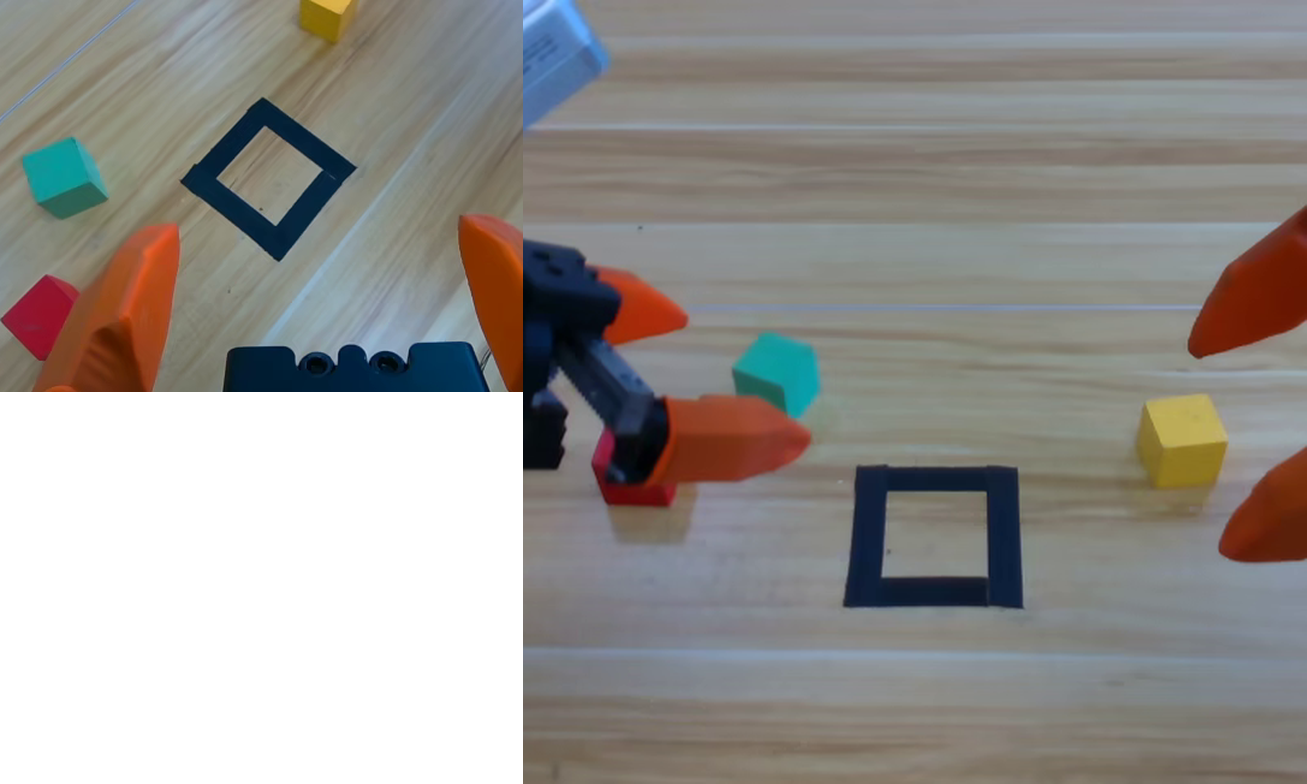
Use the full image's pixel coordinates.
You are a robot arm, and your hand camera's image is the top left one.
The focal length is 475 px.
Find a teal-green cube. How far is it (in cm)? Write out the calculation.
Pixel: (65, 176)
Opposite edges: (50, 144), (78, 212)
Span in pixels = sqrt((78 - 50)^2 + (212 - 144)^2) = 74 px
Real span: about 5.4 cm
Distance from the camera = focal length * real span / span in pixels = 475 * 5.4 / 74 = 34.7 cm
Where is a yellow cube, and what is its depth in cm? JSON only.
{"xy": [328, 0], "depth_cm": 39.4}
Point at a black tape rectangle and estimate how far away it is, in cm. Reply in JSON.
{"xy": [266, 176], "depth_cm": 38.4}
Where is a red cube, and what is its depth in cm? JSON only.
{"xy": [38, 316], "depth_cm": 30.6}
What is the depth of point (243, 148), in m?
0.391
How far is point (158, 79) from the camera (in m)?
0.409
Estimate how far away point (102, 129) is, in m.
0.393
